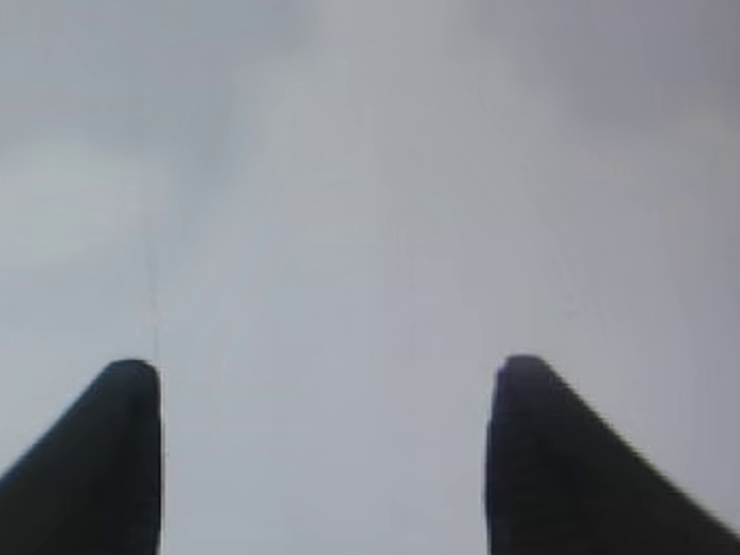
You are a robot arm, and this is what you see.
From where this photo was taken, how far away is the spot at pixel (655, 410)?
0.268m
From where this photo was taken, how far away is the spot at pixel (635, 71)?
0.251m
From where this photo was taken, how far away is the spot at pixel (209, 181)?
0.246m
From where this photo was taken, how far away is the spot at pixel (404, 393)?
0.261m
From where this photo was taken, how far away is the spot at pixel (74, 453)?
0.096m
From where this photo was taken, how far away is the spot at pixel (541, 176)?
0.254m
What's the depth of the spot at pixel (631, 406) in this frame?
0.267m
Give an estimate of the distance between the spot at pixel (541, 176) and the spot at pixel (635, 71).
0.033m
